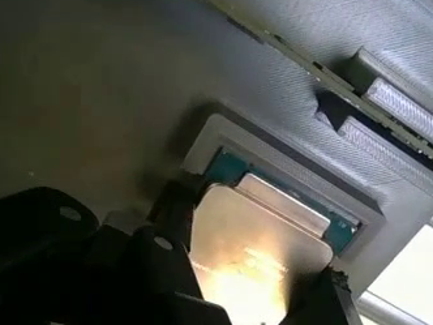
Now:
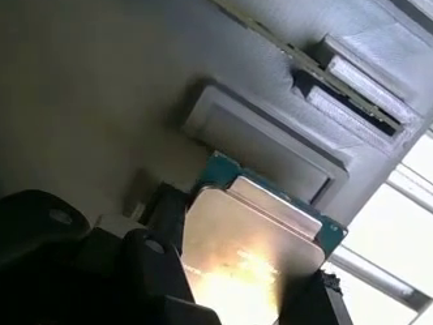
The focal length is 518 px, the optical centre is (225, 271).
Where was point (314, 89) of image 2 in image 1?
[349, 120]
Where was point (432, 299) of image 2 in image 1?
out of view
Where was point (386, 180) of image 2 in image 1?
[428, 221]
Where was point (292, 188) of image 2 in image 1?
hidden
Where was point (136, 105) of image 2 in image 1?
[125, 134]
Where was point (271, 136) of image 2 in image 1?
[291, 174]
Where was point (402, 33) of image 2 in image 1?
out of view
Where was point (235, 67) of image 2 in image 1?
[246, 88]
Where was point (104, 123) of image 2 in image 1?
[87, 156]
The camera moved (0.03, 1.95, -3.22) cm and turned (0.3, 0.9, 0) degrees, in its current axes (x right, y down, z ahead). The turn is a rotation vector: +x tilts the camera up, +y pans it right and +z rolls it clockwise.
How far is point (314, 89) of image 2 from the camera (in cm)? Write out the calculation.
Match in image 1: (349, 120)
Lens distortion: small
With the camera's turn undone = (349, 120) rotated by (-0.3, -0.9, 0) degrees = (340, 123)
Disparity in y = 123 - 89 = 34 px
Pixels from centre = 123 - 271 = -148 px
Depth = (focal length * move down - pixels from centre * move ahead) / disparity = (518 * 1.95 - (-148) * (-3.22)) / 34 = (1010.1 - 476.56) / 34 = 533.54 / 34 = 15.7 cm
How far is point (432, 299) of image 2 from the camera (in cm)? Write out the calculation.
Match in image 1: out of view, so can't triangulate
Estimated depth: about 23.0 cm
